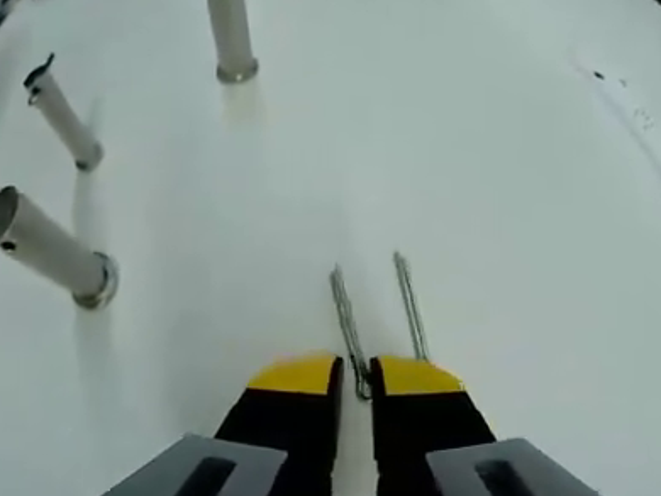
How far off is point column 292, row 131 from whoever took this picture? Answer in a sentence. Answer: The camera is separated from point column 292, row 131 by 17.1 cm.
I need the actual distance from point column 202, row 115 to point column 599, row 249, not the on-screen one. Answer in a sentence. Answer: A straight line from point column 202, row 115 to point column 599, row 249 would be 22.3 cm long.
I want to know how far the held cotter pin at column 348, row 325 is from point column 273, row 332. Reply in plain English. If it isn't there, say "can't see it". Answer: Straight-line distance, the held cotter pin at column 348, row 325 to point column 273, row 332: 2.8 cm.
